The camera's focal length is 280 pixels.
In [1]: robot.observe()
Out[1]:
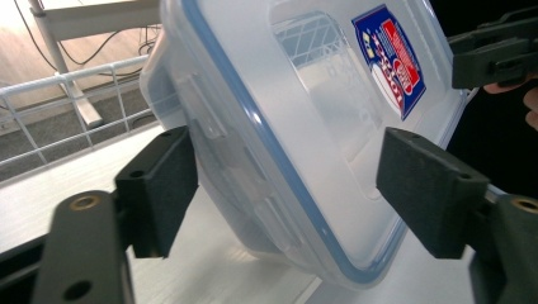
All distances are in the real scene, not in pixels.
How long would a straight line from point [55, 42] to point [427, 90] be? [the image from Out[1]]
164.0 centimeters
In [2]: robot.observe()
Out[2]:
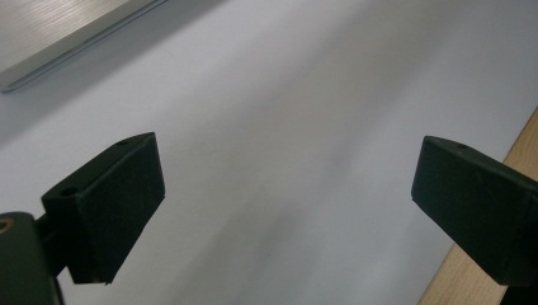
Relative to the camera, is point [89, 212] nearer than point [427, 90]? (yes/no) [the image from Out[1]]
Yes
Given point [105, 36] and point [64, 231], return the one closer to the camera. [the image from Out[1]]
Point [64, 231]
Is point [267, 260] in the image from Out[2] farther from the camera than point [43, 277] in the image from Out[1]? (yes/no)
Yes
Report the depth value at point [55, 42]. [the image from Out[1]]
129.7 centimeters
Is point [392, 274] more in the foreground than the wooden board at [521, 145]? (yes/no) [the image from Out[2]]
Yes
